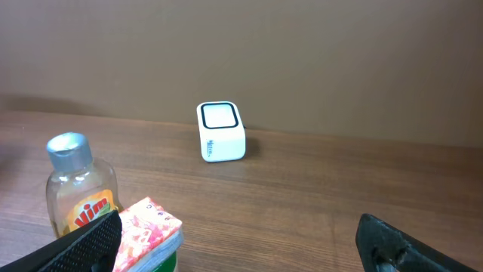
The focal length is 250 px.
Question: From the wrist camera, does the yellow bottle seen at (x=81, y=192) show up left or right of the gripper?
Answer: left

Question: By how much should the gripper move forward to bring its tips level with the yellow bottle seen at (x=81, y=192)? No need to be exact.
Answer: 10 centimeters

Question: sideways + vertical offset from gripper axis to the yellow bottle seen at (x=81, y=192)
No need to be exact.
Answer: left 14 centimeters / down 7 centimeters

